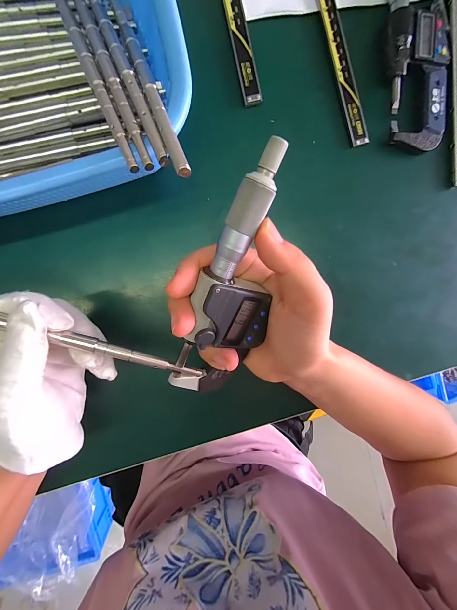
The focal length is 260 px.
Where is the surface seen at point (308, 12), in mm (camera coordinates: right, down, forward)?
(70, -259, 232)

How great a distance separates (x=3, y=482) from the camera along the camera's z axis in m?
0.169

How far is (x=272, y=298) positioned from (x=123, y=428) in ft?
0.688

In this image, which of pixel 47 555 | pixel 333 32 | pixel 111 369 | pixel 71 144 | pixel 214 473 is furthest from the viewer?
pixel 47 555

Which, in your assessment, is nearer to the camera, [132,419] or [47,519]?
[132,419]

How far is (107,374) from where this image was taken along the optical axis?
17.4cm

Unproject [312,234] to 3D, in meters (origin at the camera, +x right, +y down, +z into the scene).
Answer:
(0.082, -0.068, 0.252)

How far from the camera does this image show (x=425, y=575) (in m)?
0.162

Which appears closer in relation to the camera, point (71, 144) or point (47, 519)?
point (71, 144)

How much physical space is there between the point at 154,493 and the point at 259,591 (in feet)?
0.661

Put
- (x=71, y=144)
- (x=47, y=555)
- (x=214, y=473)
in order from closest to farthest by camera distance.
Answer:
(x=71, y=144)
(x=214, y=473)
(x=47, y=555)

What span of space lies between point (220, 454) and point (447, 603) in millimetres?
238

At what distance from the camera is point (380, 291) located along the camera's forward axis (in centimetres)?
26.0

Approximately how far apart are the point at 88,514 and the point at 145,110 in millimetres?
845

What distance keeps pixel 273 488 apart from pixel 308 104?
1.173 feet

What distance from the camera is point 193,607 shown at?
0.167 metres

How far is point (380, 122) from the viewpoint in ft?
0.802

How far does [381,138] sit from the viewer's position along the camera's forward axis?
0.245 m

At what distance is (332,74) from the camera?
23.8 cm

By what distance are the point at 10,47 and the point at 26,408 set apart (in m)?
0.277

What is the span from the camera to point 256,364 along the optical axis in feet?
0.604

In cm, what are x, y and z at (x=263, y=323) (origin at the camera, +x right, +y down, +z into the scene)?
(2.2, 1.2, 16.4)

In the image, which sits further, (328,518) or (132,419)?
(132,419)
